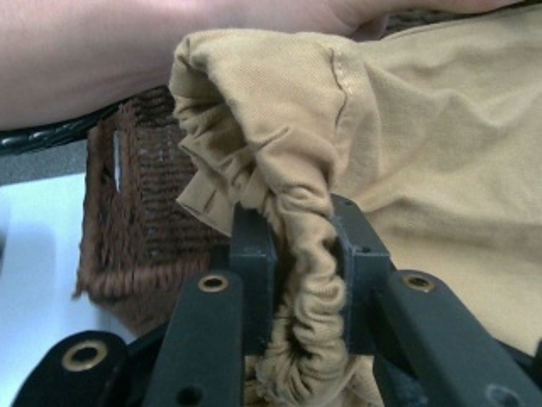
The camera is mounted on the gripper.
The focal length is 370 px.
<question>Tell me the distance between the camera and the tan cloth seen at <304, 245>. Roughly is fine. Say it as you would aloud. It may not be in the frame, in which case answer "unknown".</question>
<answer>eight centimetres</answer>
